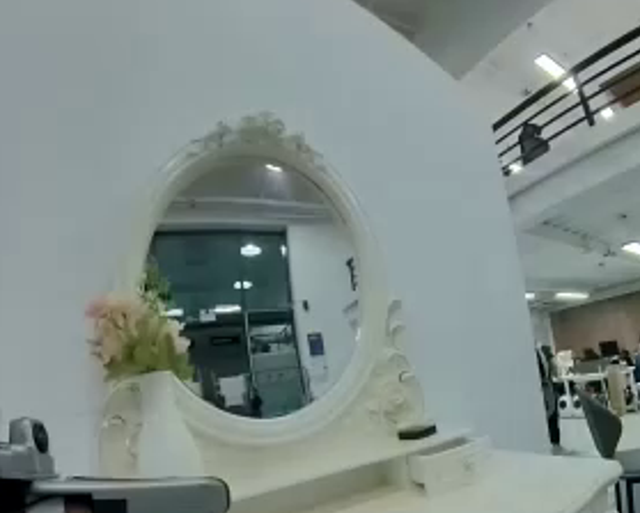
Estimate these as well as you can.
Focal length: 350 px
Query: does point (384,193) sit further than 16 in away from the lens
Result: yes
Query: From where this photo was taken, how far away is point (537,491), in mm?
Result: I'd estimate 375 mm.
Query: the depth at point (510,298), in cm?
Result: It's 102.4 cm away.
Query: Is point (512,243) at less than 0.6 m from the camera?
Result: no
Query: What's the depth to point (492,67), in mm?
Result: The depth is 4099 mm.
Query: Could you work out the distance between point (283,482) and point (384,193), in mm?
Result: About 725 mm apart.
